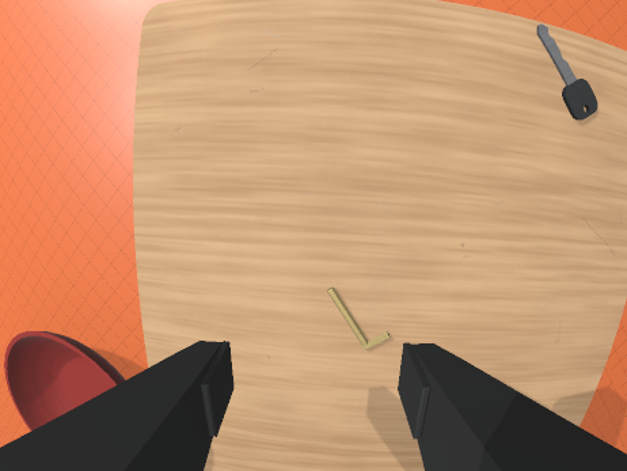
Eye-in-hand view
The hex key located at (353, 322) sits 2.6 in from the gripper's fingertips.
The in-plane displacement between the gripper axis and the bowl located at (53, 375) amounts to 7.1 in left and 2.8 in down.
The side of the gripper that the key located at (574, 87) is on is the right.
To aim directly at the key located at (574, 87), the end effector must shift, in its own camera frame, up.
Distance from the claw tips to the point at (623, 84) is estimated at 8.0 in.
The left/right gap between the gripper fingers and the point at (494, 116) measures 3.2 in right.
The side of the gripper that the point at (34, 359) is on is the left.
